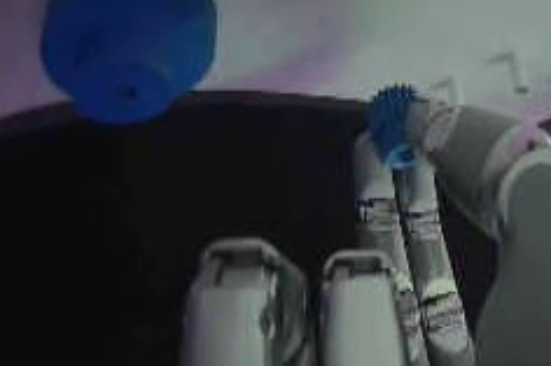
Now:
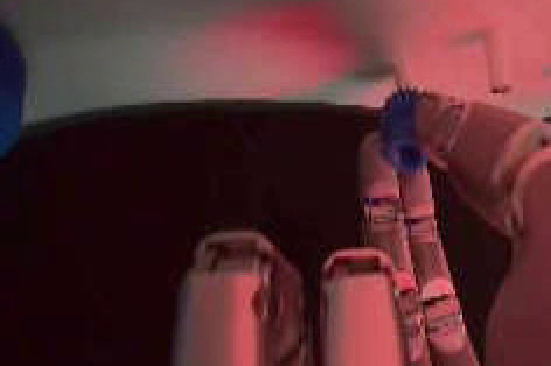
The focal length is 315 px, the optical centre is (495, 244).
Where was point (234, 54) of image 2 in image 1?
[351, 63]
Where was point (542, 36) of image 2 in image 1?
[545, 54]
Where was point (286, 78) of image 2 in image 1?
[375, 83]
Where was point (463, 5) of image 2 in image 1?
[497, 38]
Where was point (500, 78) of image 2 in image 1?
[520, 82]
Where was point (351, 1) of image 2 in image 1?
[434, 36]
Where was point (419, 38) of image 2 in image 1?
[467, 58]
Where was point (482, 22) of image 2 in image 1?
[507, 47]
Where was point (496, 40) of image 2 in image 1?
[516, 59]
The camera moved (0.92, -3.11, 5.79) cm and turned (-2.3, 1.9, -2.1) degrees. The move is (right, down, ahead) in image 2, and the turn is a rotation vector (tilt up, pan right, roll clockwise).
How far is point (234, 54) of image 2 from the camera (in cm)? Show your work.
Same point in image 1: (351, 63)
Lens distortion: too large to triangulate
Estimated depth ≈ 7.0 cm
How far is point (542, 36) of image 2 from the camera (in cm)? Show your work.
Same point in image 1: (545, 54)
Lens distortion: too large to triangulate
Estimated depth ≈ 11.5 cm
